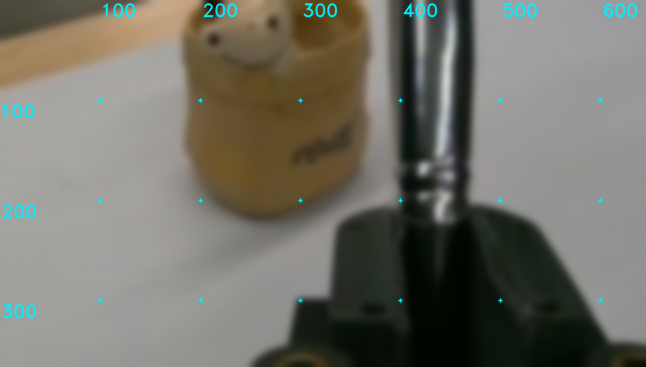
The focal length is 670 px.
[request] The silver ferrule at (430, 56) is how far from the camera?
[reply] 8.9 centimetres
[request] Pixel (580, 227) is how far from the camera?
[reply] 29.8 centimetres
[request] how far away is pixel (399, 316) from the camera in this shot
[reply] 7.3 centimetres
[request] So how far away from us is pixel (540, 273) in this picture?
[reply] 7.9 centimetres
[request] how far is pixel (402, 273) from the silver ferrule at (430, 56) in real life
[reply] 2.9 centimetres
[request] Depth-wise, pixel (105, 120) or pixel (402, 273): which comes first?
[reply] Pixel (402, 273)
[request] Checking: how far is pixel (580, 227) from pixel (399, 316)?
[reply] 25.0 centimetres
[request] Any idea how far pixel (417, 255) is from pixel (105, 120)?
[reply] 30.5 centimetres
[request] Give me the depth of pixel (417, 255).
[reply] 8.8 centimetres
